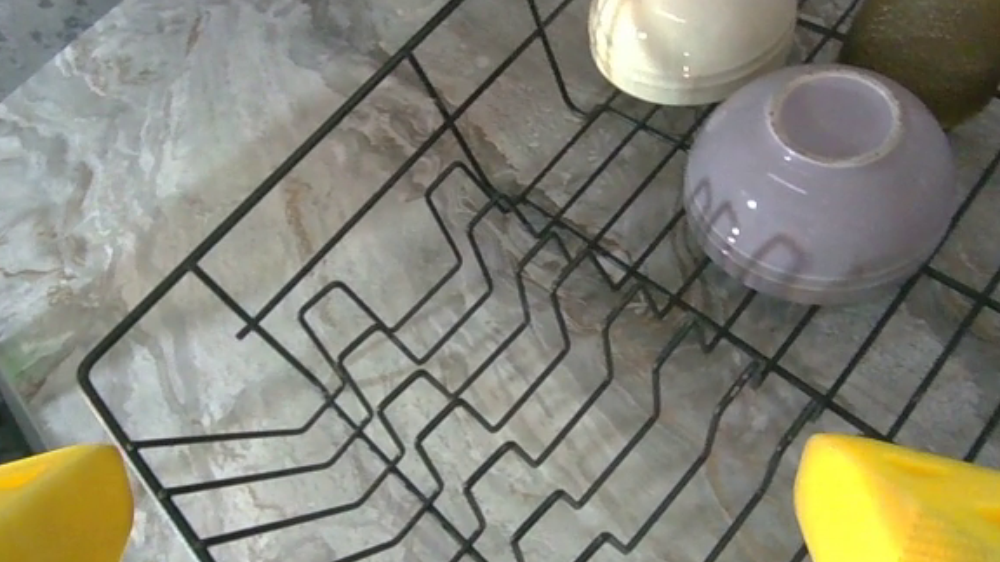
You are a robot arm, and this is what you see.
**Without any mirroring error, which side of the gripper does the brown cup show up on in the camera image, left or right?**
right

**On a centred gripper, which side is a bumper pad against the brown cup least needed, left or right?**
left

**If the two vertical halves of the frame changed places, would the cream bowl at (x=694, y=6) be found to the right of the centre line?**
no

